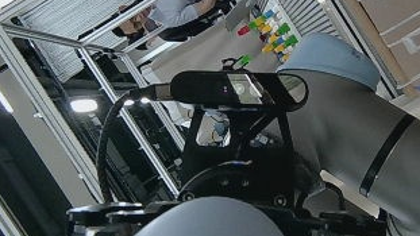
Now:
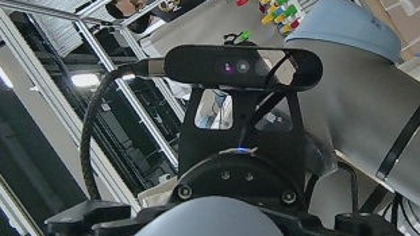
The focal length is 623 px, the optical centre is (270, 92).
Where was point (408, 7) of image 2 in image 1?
[410, 44]
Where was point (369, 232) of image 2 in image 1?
moved
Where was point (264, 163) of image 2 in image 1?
moved
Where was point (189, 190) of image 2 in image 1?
moved
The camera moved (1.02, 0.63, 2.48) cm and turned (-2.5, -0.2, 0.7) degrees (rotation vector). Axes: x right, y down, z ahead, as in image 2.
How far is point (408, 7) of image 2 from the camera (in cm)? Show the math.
Match in image 1: (410, 44)
Lens distortion: small
Corrected for the turn = (410, 44) rotated by (2.5, 0.2, -0.7) degrees = (412, 15)
Disparity in y = 15 − 7 = 8 px, too small to triangulate
Estimated depth ≈ 64.7 cm
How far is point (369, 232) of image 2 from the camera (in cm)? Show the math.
Match in image 1: it moved, so can't triangulate
Estimated depth ≈ 26.1 cm
